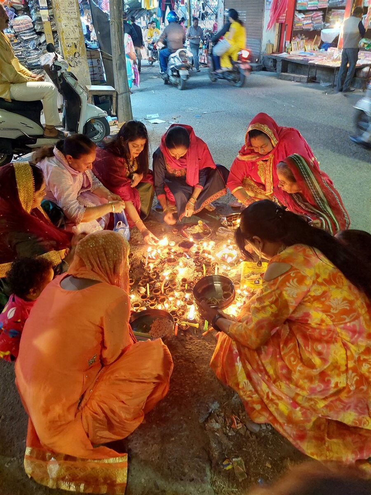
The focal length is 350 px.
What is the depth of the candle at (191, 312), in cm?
311.9
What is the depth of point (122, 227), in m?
4.035
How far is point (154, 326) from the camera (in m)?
2.961
